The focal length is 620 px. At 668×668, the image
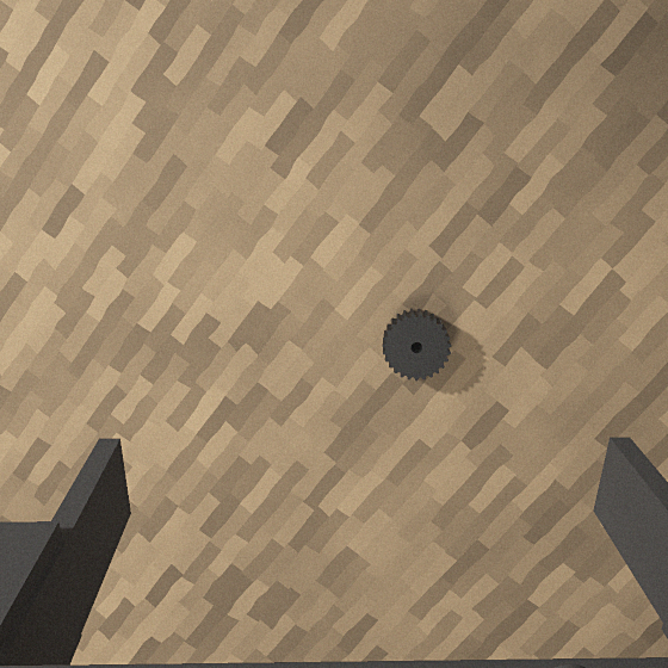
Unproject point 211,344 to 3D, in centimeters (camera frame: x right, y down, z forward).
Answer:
(-6.1, 0.5, 31.1)

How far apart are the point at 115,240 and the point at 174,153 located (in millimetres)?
52

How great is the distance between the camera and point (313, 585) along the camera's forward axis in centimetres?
33.2

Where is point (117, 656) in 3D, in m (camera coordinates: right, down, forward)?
(-0.122, 0.182, 0.351)

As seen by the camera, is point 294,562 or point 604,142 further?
point 294,562

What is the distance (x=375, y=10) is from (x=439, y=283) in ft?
0.41

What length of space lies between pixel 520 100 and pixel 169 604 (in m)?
0.31

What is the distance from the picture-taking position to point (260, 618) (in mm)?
338

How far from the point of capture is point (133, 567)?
0.34 metres

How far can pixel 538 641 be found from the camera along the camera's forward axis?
326 mm

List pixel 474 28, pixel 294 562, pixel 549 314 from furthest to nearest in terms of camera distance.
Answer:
pixel 294 562 → pixel 549 314 → pixel 474 28

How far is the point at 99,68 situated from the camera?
29.1cm

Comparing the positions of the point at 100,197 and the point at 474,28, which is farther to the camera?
the point at 100,197

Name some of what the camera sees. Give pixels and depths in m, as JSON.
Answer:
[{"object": "gear", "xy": [418, 354], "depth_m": 0.285}]

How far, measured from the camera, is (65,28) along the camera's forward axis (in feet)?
0.95

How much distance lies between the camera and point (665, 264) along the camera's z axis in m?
0.28

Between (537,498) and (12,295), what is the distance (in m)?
0.28

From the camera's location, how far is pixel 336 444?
316mm
